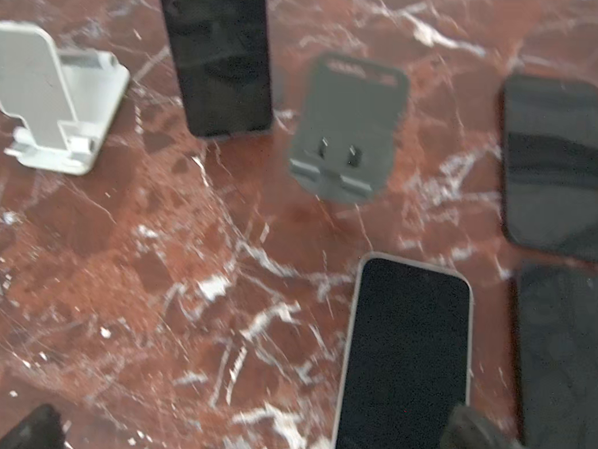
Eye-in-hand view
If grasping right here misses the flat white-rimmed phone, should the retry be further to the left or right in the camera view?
right
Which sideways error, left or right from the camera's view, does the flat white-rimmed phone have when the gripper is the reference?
right
